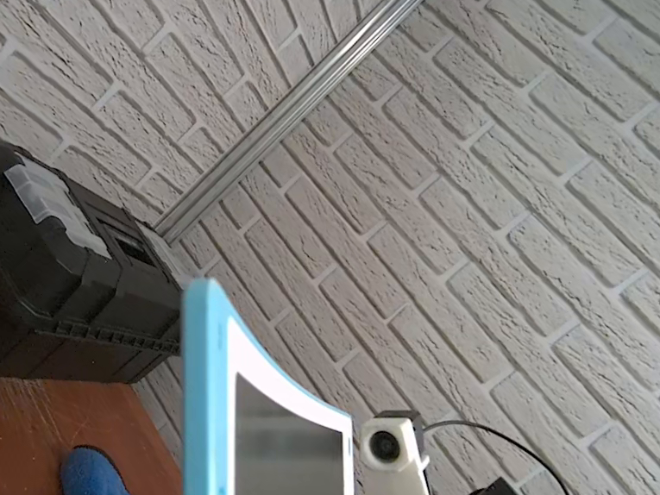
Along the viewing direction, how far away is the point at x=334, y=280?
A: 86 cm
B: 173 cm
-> A
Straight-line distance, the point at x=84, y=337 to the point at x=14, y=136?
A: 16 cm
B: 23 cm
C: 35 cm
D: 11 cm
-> B
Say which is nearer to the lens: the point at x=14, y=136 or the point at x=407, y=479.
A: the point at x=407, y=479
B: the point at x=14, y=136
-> A
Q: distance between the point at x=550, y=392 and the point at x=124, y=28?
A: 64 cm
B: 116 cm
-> A
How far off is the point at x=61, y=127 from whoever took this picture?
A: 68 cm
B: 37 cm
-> A
